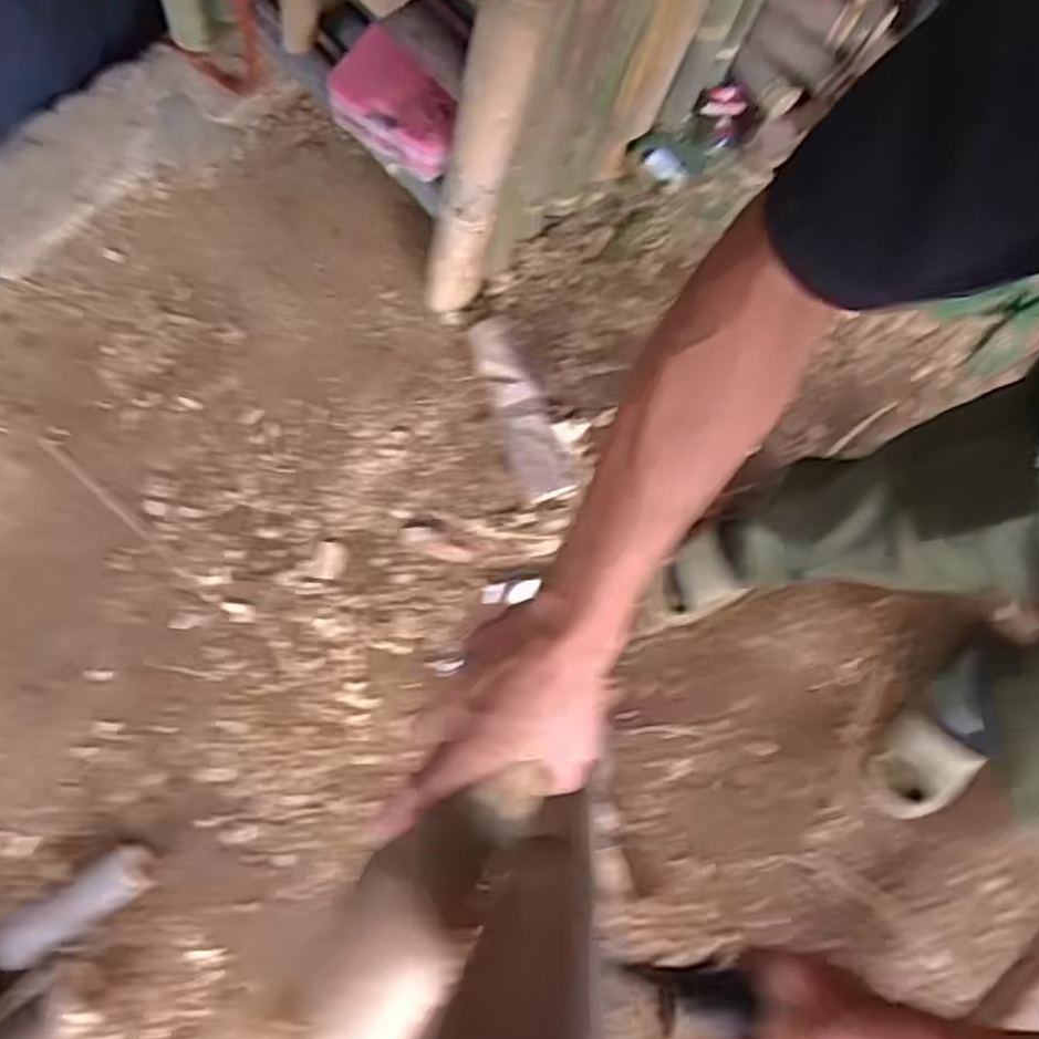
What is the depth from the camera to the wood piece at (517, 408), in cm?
128.6
